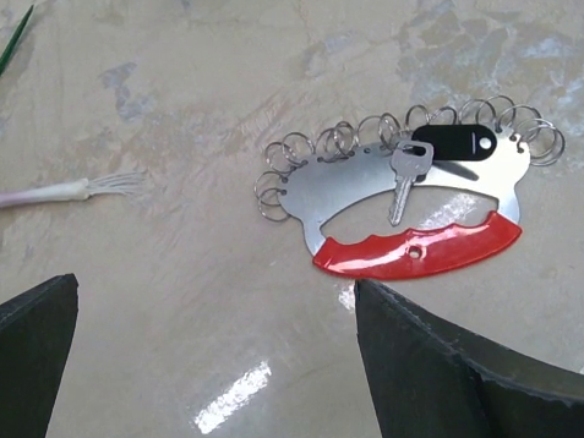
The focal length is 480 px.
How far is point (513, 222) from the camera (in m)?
0.27
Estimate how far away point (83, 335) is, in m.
0.32
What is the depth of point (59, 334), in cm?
13.2
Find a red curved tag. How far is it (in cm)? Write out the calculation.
Pixel: (410, 253)
Endpoints: (318, 266), (519, 235)
Apparent size = √((519 - 318)² + (266 - 235)²) = 203 px
True size ≈ 11.4 cm
Depth = focal length × true size / apparent size = 480 × 11.4 / 203 = 27.0 cm
